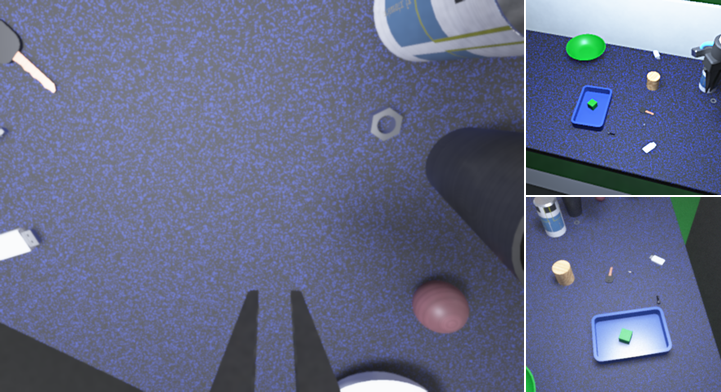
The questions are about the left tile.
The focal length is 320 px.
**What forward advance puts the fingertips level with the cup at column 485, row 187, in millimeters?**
around 57 mm

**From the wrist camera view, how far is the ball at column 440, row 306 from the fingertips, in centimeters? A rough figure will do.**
around 18 cm

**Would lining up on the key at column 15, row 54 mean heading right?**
no

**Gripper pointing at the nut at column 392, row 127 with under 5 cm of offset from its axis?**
no

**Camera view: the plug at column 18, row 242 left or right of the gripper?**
left

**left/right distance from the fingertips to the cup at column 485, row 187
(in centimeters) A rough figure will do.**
right: 10 cm

